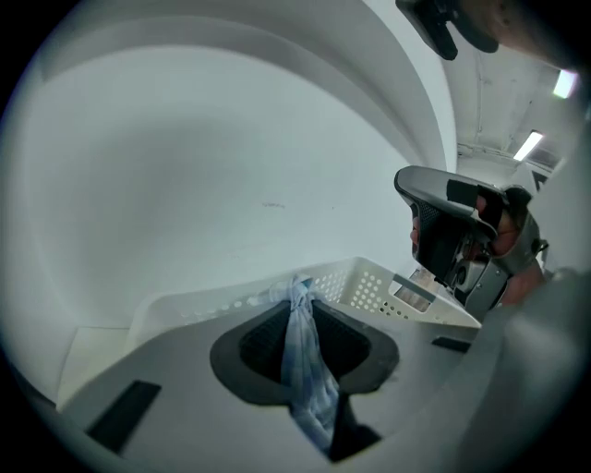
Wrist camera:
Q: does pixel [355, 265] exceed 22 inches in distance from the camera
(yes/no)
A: No
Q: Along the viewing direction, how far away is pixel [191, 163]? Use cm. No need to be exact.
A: 17 centimetres
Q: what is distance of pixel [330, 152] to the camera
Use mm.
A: 297 millimetres
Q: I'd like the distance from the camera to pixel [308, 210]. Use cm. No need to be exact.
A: 32 centimetres
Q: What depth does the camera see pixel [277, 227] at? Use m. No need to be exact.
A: 0.29 metres
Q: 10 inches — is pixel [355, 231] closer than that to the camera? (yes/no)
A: No
